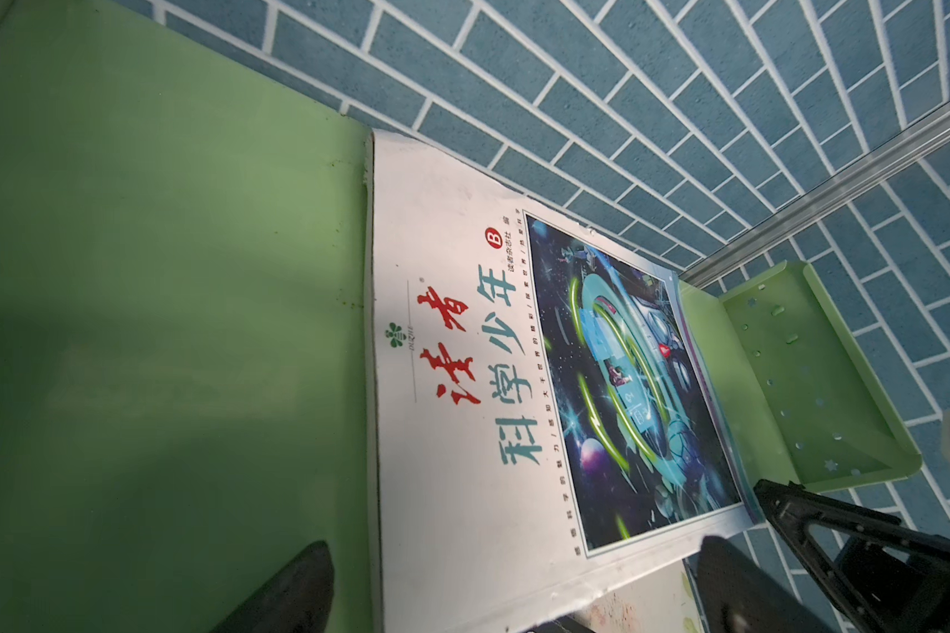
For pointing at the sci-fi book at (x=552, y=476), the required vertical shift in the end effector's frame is down.
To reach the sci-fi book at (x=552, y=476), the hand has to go right.
